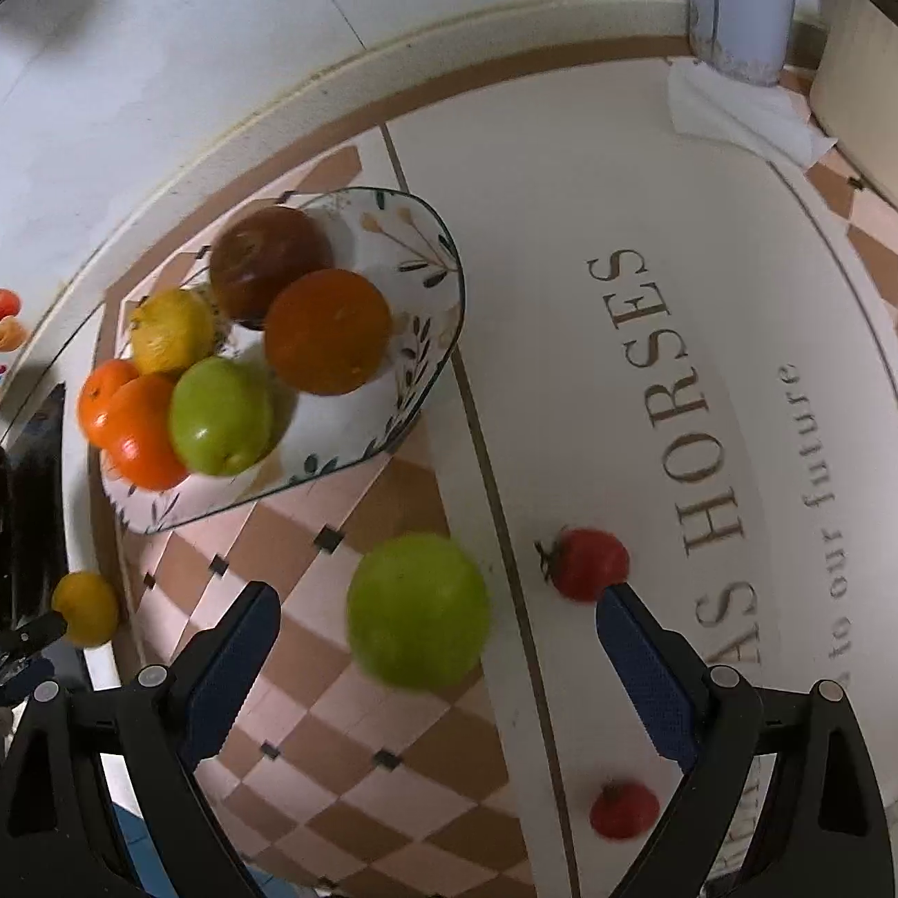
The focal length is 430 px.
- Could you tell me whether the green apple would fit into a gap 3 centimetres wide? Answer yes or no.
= no
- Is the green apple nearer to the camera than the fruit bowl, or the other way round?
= green apple
